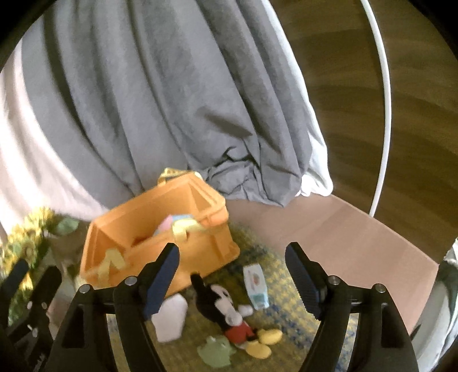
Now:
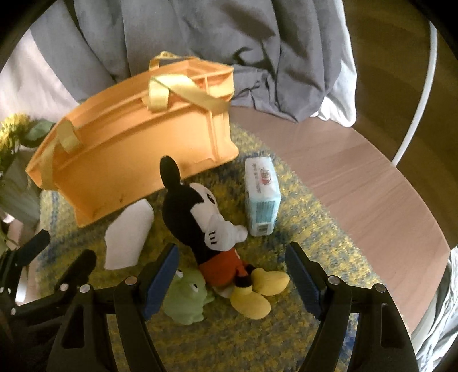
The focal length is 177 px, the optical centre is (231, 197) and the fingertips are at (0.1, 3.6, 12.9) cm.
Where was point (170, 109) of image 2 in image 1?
[188, 239]
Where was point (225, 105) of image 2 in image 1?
[224, 224]
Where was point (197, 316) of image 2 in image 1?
[226, 361]
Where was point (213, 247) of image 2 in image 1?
[231, 324]
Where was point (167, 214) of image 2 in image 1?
[198, 305]
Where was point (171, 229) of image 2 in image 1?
[201, 313]
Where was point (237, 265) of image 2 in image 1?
[247, 330]
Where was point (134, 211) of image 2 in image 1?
[172, 302]
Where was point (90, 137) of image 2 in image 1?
[136, 261]
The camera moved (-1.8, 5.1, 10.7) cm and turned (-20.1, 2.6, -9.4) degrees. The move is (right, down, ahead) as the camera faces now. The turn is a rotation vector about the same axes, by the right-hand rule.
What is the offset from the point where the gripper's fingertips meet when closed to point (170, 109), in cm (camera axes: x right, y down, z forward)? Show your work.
In image 1: (188, 239)
Lens distortion: too large to triangulate
Depth by eye ≈ 15.9 cm
Right of the camera ≈ -6.4 cm
Down from the camera ≈ -9.1 cm
Offset = (right, down, depth) − fingertips = (-6.4, -9.1, 15.9) − (0.1, 3.6, 12.9) = (-6.5, -12.7, 3.0) cm
If I closed now, would that point be between the fingertips? no
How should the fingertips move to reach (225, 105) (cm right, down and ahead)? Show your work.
In image 1: (224, 224)
Lens distortion: too large to triangulate
Depth by eye ≈ 18.9 cm
Right of the camera ≈ -0.7 cm
Down from the camera ≈ -10.9 cm
Offset = (right, down, depth) − fingertips = (-0.7, -10.9, 18.9) − (0.1, 3.6, 12.9) = (-0.8, -14.5, 6.0) cm
If I closed now, would that point be between the fingertips? no
